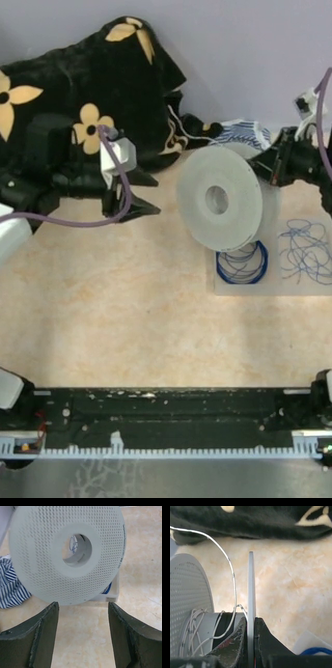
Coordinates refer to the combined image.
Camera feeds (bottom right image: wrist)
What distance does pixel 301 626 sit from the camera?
16.08 inches

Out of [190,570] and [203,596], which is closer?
[190,570]

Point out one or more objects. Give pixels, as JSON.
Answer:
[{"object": "strand", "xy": [203, 534]}]

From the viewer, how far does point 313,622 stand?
398mm

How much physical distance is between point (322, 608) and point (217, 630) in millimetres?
292

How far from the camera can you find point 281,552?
519 mm

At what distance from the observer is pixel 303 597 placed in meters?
0.433

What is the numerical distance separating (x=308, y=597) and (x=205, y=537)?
1.225 feet

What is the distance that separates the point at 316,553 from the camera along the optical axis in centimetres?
46.0

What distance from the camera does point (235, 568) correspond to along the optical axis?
1.932 feet

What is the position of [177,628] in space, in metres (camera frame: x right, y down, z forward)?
(-0.057, 0.033, 0.152)

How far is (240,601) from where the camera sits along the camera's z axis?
526 millimetres

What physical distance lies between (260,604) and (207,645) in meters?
0.332

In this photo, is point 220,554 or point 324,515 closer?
point 324,515

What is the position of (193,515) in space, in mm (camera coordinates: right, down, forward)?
(-152, -189, 522)

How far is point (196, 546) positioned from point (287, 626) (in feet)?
1.642

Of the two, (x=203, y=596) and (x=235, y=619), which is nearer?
(x=235, y=619)

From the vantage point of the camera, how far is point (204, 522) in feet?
1.719
